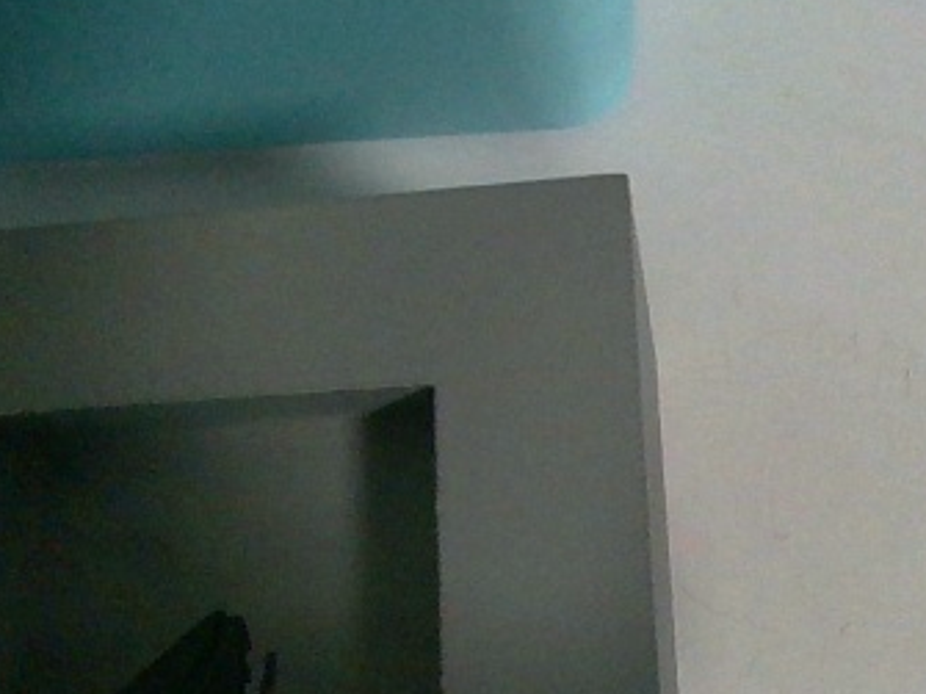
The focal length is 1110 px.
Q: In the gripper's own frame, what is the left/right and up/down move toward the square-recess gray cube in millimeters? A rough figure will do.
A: left by 29 millimeters, then up by 7 millimeters
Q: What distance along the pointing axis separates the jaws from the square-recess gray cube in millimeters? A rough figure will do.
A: 22 millimeters
